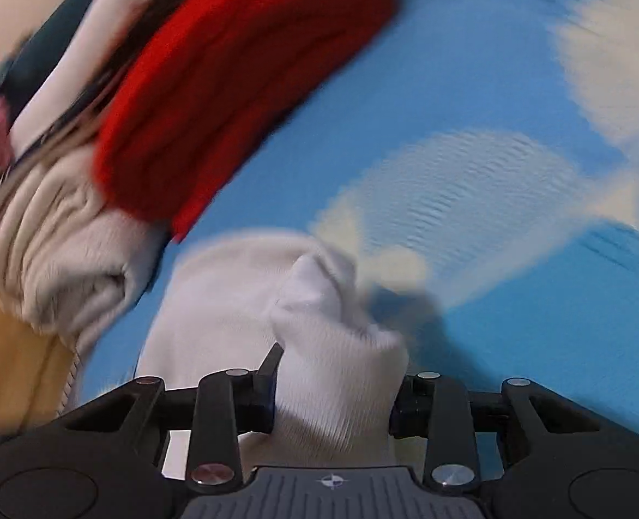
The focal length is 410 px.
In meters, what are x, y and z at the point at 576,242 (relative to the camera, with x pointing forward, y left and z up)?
(0.177, -0.129, 0.009)

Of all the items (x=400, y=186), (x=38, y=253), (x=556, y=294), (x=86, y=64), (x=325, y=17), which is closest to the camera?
(x=556, y=294)

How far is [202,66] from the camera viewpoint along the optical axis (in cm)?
56.2

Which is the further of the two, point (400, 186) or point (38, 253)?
point (38, 253)

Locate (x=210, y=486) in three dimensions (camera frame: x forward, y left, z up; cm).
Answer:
(5.5, 1.7, -3.5)

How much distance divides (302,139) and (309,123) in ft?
0.113

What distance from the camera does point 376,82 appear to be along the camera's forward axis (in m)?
0.478

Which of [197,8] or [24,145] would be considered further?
[24,145]

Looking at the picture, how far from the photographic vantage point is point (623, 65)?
194 millimetres

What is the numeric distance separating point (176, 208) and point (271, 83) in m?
0.310

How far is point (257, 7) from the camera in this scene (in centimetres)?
50.6

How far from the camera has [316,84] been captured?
24.39 inches

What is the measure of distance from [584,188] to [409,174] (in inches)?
6.18

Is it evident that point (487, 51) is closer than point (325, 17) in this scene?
Yes

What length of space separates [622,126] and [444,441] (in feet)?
0.723

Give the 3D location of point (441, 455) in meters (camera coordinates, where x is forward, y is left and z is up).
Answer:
(0.062, -0.021, -0.034)

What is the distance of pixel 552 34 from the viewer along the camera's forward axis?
26.4 centimetres

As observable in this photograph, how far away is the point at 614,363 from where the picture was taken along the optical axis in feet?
0.442

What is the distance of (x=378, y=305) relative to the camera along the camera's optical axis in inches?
10.48

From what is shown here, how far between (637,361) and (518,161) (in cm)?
15.2

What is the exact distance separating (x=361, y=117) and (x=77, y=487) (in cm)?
45.9

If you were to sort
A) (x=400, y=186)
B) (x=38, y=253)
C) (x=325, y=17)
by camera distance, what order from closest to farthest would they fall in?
(x=400, y=186), (x=325, y=17), (x=38, y=253)

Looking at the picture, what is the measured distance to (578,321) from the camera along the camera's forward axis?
0.157 meters
